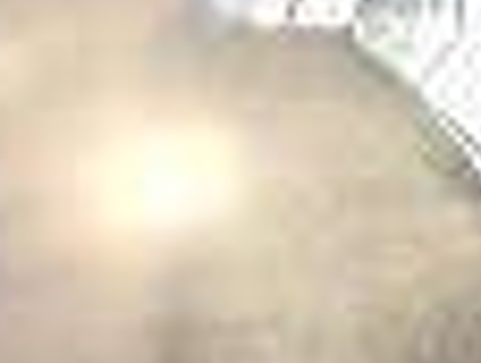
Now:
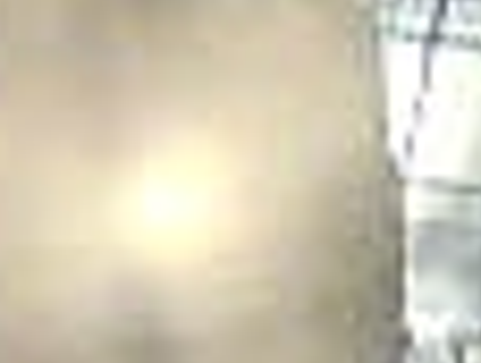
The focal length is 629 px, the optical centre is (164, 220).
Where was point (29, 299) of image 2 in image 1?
out of view
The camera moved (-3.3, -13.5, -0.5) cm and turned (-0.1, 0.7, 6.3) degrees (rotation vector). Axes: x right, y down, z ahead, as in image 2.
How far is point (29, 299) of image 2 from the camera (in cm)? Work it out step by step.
Same point in image 1: out of view, so can't triangulate
Estimated depth ≈ 23.0 cm
